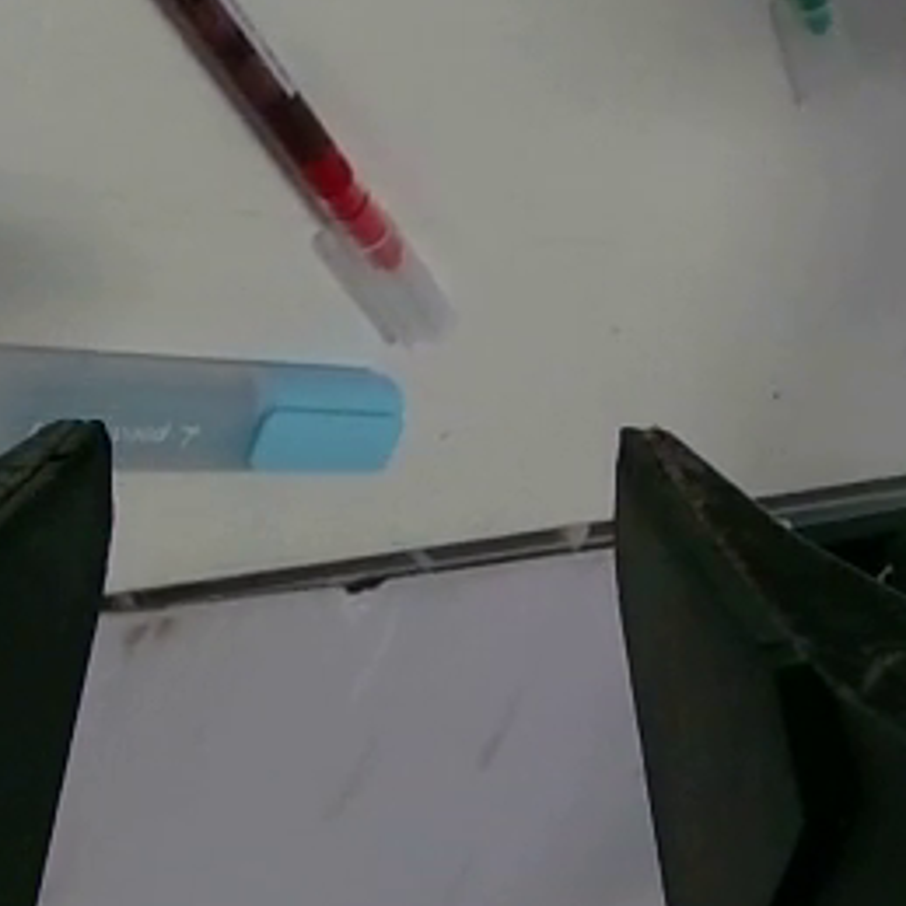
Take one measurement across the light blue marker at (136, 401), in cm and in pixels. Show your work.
Actual size ≈ 2.3 cm
Opposite edges: (135, 469), (137, 354)
Size in pixels = √((137 - 135)² + (469 - 354)²) = 115 px
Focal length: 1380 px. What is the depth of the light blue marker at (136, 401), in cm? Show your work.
Depth = focal length · actual size / size in pixels = 1380 · 2.3 / 115 = 27.6 cm
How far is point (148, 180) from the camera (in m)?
0.253
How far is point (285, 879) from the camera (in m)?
0.408
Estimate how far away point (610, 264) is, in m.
0.360
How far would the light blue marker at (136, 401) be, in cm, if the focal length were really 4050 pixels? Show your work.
Depth = focal length · actual size / size in pixels = 4050 · 2.3 / 115 = 81.0 cm
